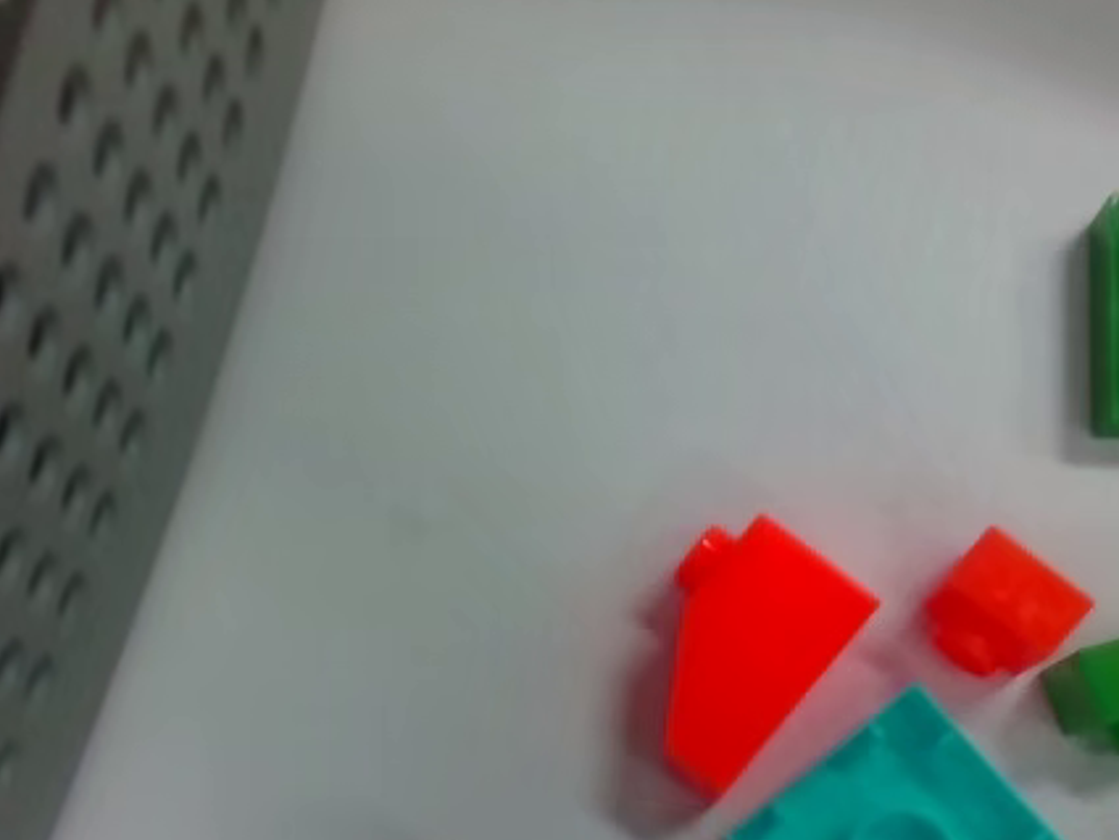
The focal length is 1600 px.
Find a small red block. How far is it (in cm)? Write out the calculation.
Position in the image: (1007, 612)
Edges: (960, 668), (1041, 564)
Size in pixels = √((1041 - 960)² + (668 - 564)²) = 132 px
Physical size ≈ 1.7 cm
Depth = focal length · physical size / size in pixels = 1600 · 1.7 / 132 = 20.6 cm
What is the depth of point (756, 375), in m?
0.23
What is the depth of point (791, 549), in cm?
20.9
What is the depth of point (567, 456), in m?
0.23
